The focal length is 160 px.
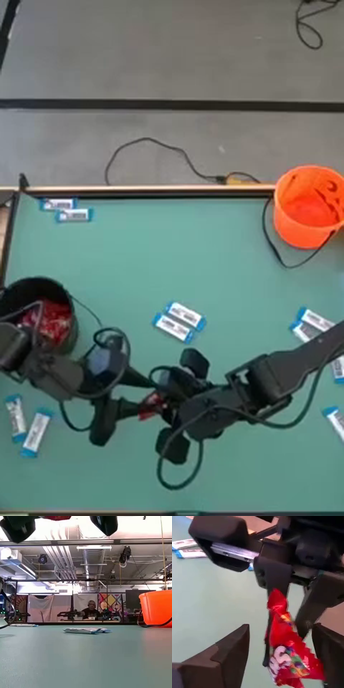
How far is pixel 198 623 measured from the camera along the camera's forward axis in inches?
12.10

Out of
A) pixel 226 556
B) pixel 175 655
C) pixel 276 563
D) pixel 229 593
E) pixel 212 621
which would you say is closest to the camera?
pixel 276 563

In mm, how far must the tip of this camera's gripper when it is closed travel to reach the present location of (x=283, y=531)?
72

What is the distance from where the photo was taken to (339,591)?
99 millimetres

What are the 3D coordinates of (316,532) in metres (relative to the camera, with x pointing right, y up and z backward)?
(0.042, 0.049, -0.106)

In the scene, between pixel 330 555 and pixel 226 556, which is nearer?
pixel 330 555

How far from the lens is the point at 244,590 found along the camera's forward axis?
416 mm

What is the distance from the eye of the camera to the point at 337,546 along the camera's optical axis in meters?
0.107

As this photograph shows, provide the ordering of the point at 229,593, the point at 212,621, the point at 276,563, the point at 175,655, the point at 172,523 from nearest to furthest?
the point at 276,563 → the point at 175,655 → the point at 212,621 → the point at 229,593 → the point at 172,523

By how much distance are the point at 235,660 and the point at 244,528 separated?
0.313ft

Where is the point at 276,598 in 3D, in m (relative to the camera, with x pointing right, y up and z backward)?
(0.013, 0.002, -0.106)

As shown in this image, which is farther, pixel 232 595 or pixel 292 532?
pixel 232 595

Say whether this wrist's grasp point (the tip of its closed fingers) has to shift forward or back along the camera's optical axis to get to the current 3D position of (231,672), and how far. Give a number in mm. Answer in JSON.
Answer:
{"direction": "back", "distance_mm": 38}

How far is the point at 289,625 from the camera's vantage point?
0.097 metres

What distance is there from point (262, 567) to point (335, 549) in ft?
0.179

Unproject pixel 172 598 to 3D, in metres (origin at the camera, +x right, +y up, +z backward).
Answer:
(-0.173, 0.007, -0.323)

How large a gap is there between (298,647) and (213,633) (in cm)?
24.1

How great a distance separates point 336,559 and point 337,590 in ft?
0.092

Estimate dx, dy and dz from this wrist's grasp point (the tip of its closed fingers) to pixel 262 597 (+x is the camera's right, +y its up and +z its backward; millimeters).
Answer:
(-5, 31, -312)

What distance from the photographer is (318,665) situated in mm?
87

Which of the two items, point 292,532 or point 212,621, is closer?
point 292,532

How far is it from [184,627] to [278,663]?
24.9 centimetres

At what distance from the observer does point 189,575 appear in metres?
0.380

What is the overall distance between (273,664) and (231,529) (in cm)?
9.5

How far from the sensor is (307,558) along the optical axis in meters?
0.111

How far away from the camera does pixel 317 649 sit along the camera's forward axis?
9.3 cm

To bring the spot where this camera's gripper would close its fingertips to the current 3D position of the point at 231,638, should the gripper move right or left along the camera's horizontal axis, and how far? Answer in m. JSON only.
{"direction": "left", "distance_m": 0.031}
